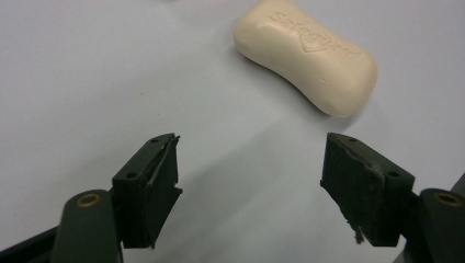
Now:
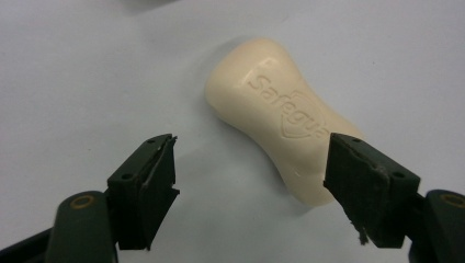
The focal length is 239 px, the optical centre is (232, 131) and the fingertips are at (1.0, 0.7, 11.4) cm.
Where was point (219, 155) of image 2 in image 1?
[252, 92]
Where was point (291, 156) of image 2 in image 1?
[314, 68]
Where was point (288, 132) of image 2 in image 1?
[308, 47]
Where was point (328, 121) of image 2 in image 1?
[338, 40]
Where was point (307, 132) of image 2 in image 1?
[323, 46]
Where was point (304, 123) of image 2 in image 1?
[319, 41]
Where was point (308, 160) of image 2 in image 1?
[330, 67]
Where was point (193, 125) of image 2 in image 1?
[226, 71]
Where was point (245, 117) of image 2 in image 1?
[270, 45]
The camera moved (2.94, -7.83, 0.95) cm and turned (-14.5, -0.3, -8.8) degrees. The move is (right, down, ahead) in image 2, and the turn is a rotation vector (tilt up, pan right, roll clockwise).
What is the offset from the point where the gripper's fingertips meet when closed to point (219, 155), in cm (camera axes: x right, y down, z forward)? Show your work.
Same point in image 1: (252, 92)
Lens distortion: small
With the camera's turn undone = (252, 92) rotated by (14.5, 0.3, 8.8) degrees = (266, 30)
Parallax in y = 30 - 155 = -125 px
Pixels from centre = 30 - 131 = -101 px
Depth = (focal length · move down - pixels from centre · move ahead) / parallax = (239 · (-7.83) - (-101) · 0.95) / (-125) = (-1871.37 - (-95.95)) / (-125) = -1775.42 / (-125) = 14.2 cm
Right of the camera = (x - centre x) · depth / focal length = (219 - 232) · 14.2 / 239 = -0.8 cm
Down from the camera = (y - centre y) · depth / focal length = (155 - 131) · 14.2 / 239 = 1.4 cm
From the fingertips = (right, down, depth) - fingertips = (-0.8, 1.4, 14.2) - (1.0, 0.7, 11.4) = (-1.8, 0.7, 2.8) cm
Would the fingertips close on that exact spot? no
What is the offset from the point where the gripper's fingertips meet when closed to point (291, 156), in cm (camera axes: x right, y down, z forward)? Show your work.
Same point in image 1: (314, 68)
Lens distortion: small
With the camera's turn undone = (314, 68) rotated by (14.5, 0.3, 8.8) degrees = (338, 13)
Parallax in y = 13 - 156 = -143 px
Pixels from centre = 13 - 131 = -118 px
Depth = (focal length · move down - pixels from centre · move ahead) / parallax = (239 · (-7.83) - (-118) · 0.95) / (-143) = (-1871.37 - (-112.1)) / (-143) = -1759.27 / (-143) = 12.3 cm
Right of the camera = (x - centre x) · depth / focal length = (291 - 232) · 12.3 / 239 = 3.0 cm
Down from the camera = (y - centre y) · depth / focal length = (156 - 131) · 12.3 / 239 = 1.3 cm
From the fingertips = (right, down, depth) - fingertips = (3.0, 1.3, 12.3) - (1.0, 0.7, 11.4) = (2.0, 0.6, 0.9) cm
Would the fingertips close on that exact spot? maybe
